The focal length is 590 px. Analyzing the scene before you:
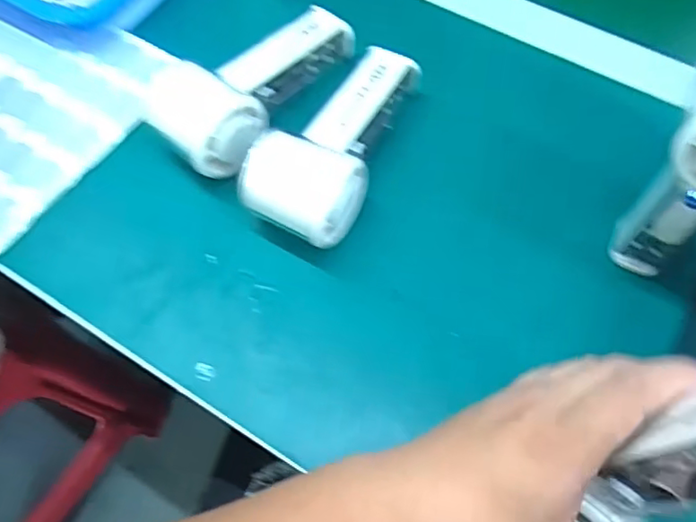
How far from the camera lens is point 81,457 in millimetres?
869

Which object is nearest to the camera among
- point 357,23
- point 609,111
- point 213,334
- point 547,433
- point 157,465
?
point 547,433

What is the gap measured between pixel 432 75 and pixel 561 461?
0.341m

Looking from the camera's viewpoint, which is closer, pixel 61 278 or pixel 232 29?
pixel 61 278

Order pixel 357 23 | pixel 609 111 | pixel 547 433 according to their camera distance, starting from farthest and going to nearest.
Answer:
pixel 357 23 > pixel 609 111 > pixel 547 433

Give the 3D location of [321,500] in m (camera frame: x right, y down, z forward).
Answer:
(-0.012, 0.106, 0.263)

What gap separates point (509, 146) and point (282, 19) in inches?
8.68

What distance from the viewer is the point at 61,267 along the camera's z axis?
0.373m

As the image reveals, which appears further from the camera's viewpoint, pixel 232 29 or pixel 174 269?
pixel 232 29

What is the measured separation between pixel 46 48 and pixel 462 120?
12.48 inches

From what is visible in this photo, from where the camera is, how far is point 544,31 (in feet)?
1.548

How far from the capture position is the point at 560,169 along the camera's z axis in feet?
1.450

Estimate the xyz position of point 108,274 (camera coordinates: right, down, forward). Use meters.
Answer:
(-0.151, 0.008, 0.375)

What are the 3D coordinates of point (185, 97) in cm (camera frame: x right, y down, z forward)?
(-10.5, -10.5, 38.2)

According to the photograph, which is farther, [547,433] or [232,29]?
[232,29]

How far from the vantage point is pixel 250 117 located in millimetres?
379

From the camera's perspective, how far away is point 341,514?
0.835 feet

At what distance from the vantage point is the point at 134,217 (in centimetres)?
38.8

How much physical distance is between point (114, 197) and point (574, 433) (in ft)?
1.013

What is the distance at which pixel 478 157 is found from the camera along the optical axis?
463mm

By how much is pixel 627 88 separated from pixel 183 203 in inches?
13.05

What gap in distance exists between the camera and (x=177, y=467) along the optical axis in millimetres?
969

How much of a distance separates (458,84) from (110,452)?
29.39 inches
